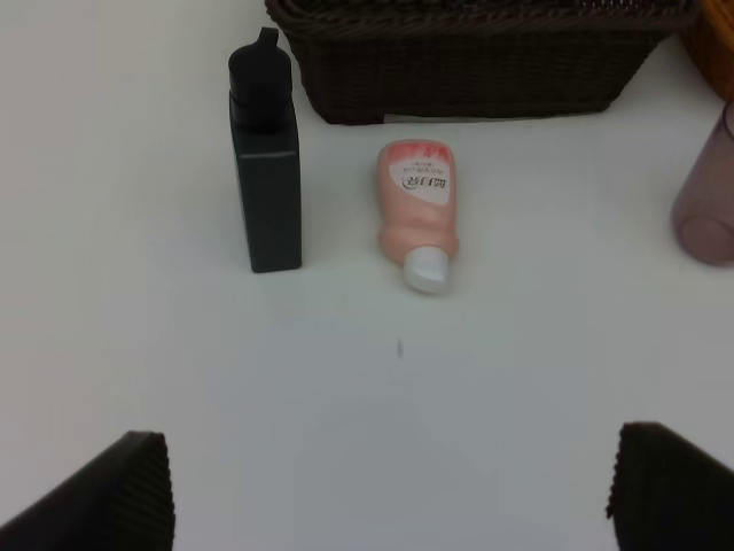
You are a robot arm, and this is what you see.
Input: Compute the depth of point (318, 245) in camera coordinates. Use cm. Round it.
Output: Looks like 46 cm.
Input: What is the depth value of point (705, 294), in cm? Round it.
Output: About 46 cm from the camera.
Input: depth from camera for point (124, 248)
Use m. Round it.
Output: I'd say 0.45 m.
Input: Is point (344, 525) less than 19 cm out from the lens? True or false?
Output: False
